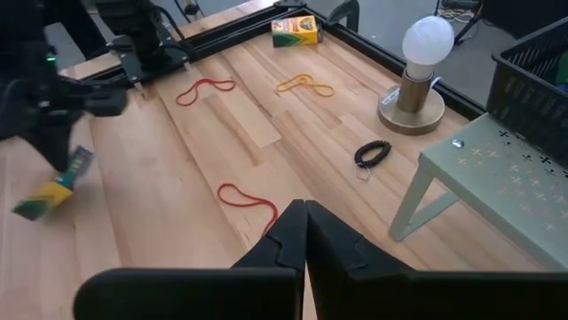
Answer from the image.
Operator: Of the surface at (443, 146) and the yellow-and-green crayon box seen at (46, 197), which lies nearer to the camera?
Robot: The closer one is the surface at (443, 146).
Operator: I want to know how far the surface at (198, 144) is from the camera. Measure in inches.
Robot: 18.4 in.
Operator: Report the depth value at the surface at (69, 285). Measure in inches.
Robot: Maybe 13.5 in.
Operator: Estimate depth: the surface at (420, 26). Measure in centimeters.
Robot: 34.9 cm or so.
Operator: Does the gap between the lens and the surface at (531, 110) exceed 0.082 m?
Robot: yes
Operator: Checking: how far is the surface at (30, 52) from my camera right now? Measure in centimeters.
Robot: Its depth is about 29.1 cm.
